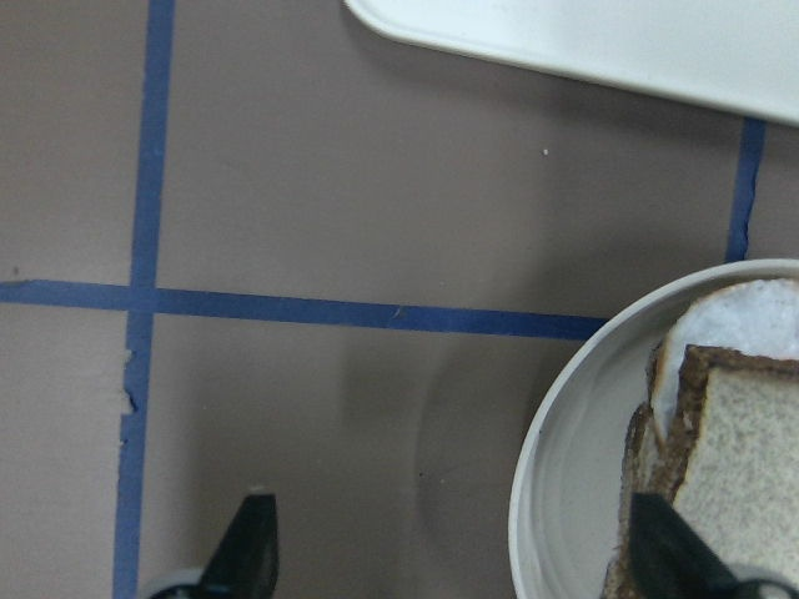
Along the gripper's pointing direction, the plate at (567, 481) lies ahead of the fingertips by 0.08 meters.
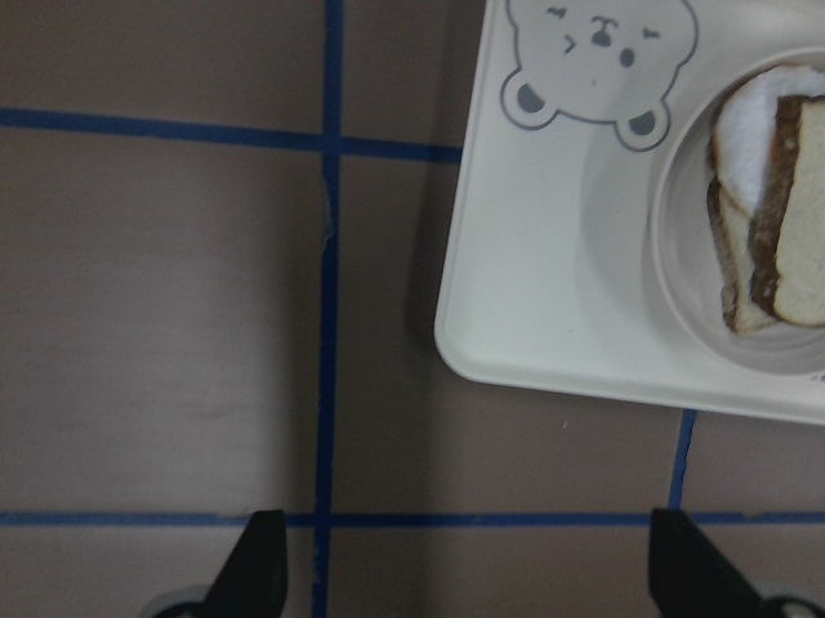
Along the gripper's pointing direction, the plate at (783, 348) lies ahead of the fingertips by 0.24 meters.
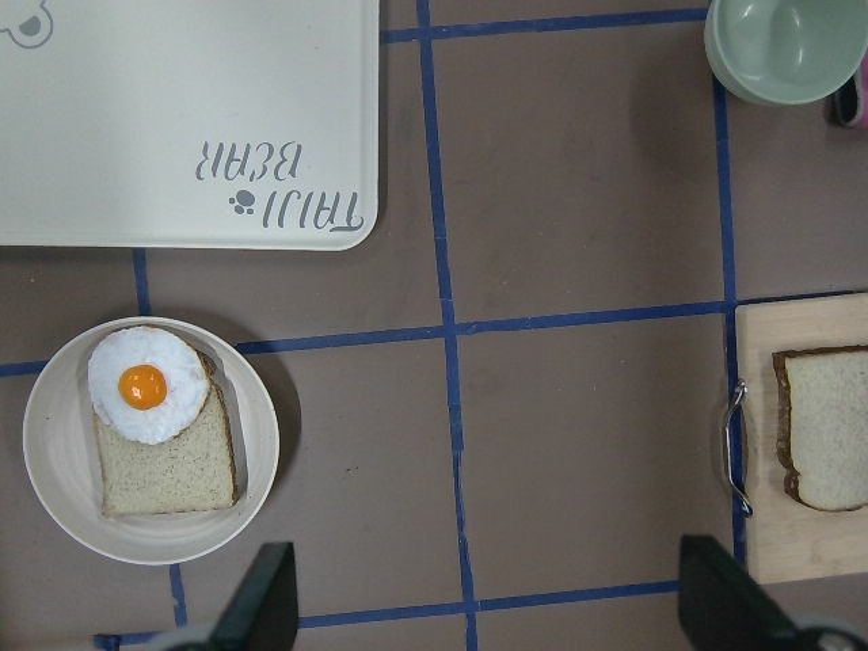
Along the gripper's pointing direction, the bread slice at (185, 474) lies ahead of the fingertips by 0.33 meters.
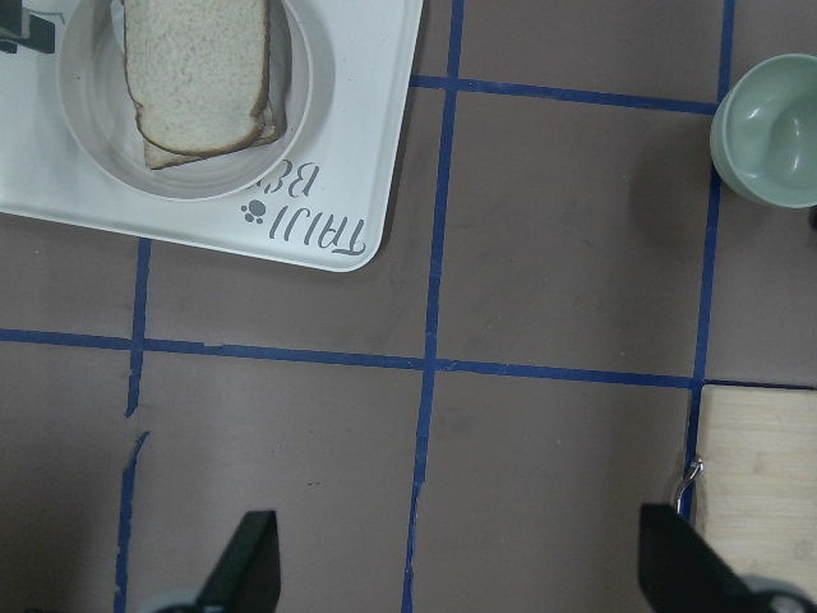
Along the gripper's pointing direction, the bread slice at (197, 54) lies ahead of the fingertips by 0.31 meters.
